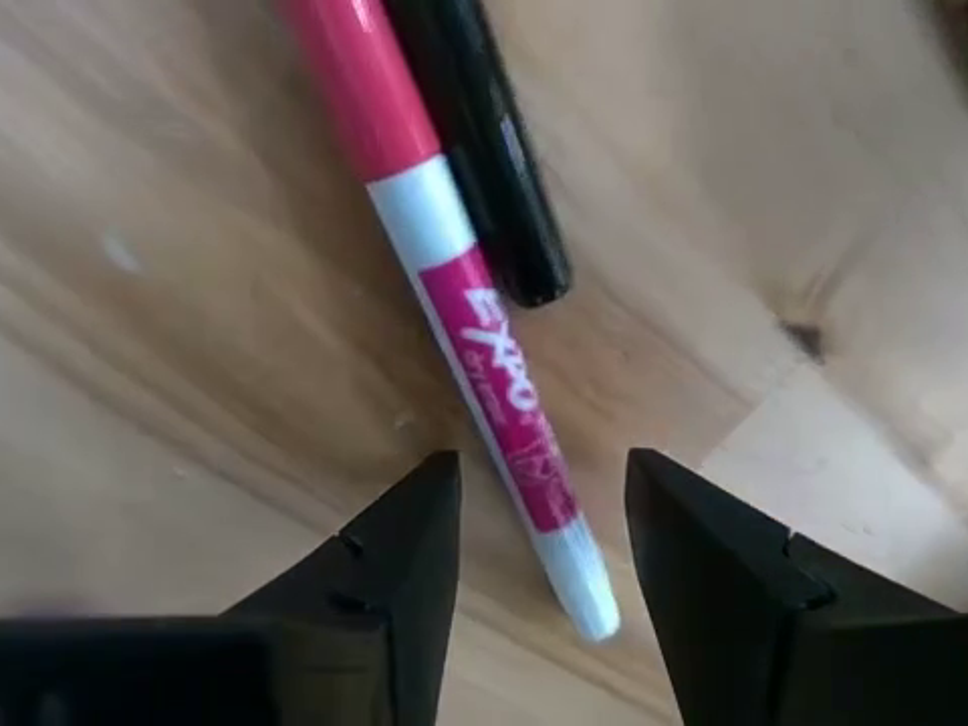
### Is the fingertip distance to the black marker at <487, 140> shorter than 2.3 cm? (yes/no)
No

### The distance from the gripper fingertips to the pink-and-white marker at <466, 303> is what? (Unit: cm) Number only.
3.4

